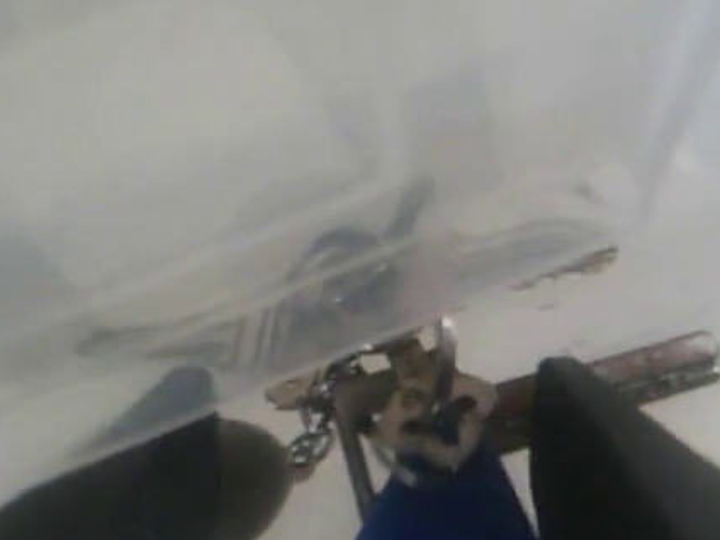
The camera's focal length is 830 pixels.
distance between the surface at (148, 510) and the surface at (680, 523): 5.1 cm
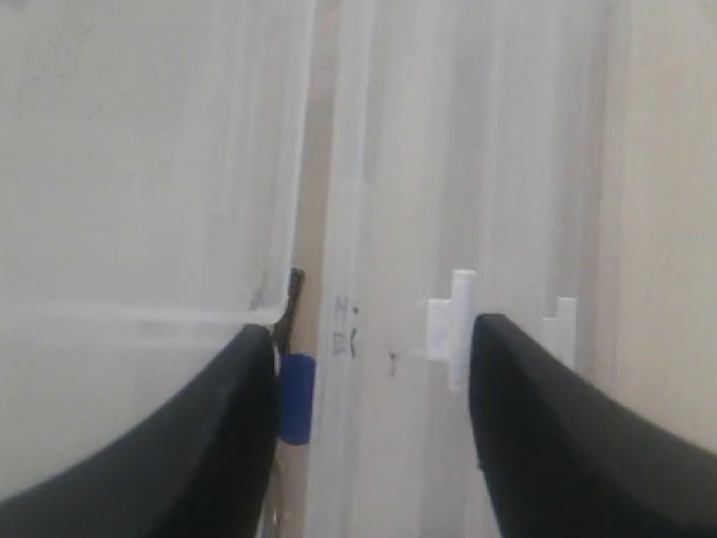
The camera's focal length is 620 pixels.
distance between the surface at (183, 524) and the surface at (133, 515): 0.6 cm
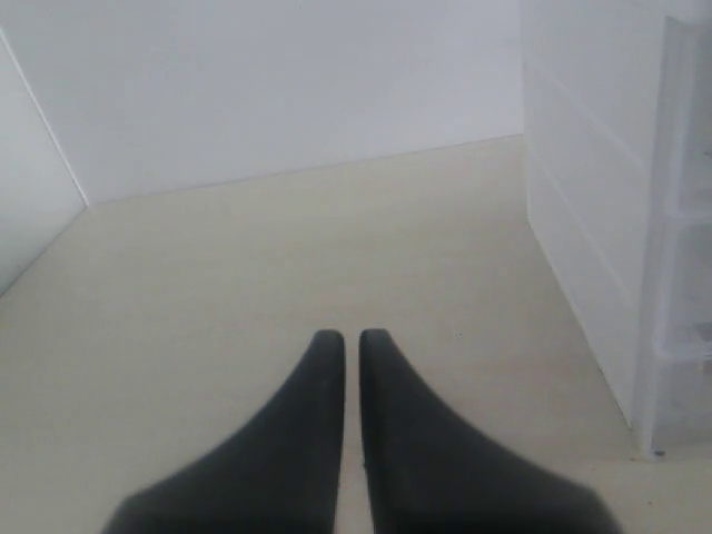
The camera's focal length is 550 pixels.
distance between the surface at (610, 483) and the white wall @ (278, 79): 46.5 cm
